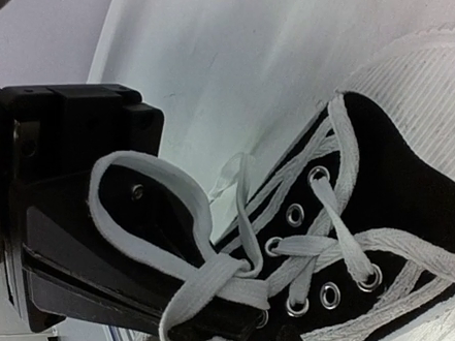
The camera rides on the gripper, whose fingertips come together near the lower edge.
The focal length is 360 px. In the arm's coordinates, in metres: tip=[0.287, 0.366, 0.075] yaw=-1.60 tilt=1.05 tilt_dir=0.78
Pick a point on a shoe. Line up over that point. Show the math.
Shoe: at (434, 166)
Going straight down, the gripper lands at: (245, 337)
Error right in the image ~ 0.044 m
Error up in the image ~ 0.047 m
Image right, in the arm's axes = (cos(yaw), sin(yaw)) = (cos(-1.60), sin(-1.60)) = (-0.029, -1.000)
Image up, in the arm's axes = (-sin(yaw), cos(yaw)) = (1.000, -0.029)
Move = error right * image right + error up * image up = 0.044 * (-0.029, -1.000) + 0.047 * (1.000, -0.029) = (0.046, -0.045) m
Target = tip + move = (0.287, 0.366) + (0.046, -0.045) = (0.333, 0.321) m
Length of the move = sqrt(0.046**2 + (-0.045)**2) = 0.064 m
Already lined up (within 0.02 m)? 0.064 >= 0.02, so no
